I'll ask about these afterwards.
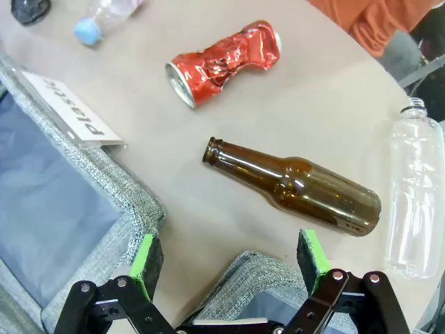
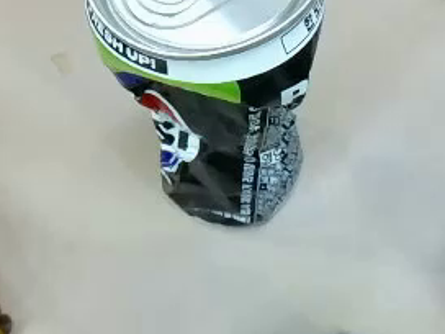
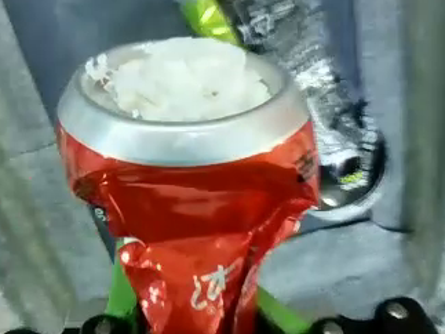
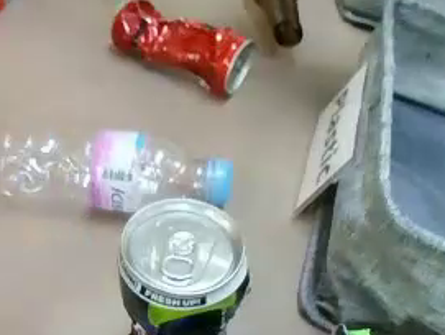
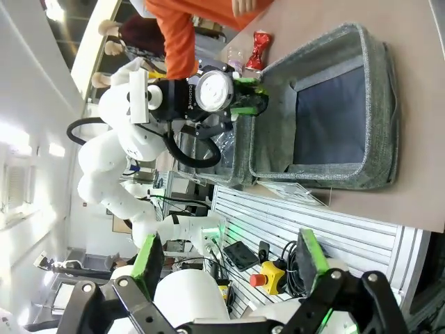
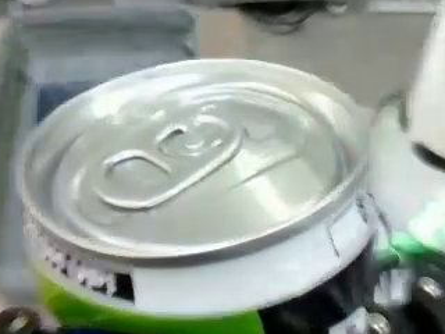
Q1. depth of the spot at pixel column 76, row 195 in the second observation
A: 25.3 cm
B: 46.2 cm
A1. A

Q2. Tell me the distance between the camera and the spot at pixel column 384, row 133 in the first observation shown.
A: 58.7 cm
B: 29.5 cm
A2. B

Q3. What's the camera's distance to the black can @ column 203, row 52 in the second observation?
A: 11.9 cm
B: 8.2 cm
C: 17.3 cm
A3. A

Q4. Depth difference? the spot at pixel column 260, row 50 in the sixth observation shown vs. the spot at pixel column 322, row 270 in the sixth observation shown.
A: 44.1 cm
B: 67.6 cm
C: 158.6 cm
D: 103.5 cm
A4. C

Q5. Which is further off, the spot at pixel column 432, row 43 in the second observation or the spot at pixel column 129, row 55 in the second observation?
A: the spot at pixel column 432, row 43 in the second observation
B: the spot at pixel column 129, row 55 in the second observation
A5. A

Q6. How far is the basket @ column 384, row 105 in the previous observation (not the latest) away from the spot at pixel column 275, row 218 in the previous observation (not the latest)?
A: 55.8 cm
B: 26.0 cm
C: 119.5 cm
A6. A

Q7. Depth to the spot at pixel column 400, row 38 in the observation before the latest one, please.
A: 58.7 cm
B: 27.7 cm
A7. B

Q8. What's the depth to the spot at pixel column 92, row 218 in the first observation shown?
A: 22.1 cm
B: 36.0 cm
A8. A

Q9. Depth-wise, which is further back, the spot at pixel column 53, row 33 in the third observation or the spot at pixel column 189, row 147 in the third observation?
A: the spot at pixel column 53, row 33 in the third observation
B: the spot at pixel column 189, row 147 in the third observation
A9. A

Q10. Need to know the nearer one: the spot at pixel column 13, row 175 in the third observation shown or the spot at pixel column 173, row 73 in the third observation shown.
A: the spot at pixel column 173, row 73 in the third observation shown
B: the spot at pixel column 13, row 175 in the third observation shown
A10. A

